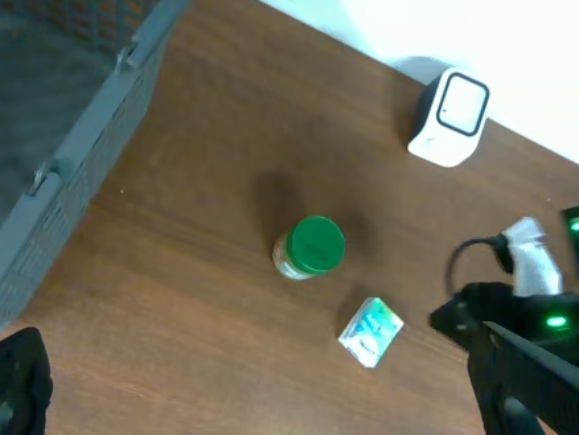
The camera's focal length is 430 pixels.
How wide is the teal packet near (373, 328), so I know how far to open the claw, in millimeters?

I'd say 54mm.

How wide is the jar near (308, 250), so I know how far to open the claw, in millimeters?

I'd say 62mm.

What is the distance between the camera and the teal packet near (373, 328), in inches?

Roughly 21.6in from the viewpoint.

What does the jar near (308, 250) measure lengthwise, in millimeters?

94mm end to end.

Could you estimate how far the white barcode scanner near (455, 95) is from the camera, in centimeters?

The camera is 64.0cm from the white barcode scanner near (455, 95).

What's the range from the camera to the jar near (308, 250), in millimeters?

It's roughly 499mm from the lens.

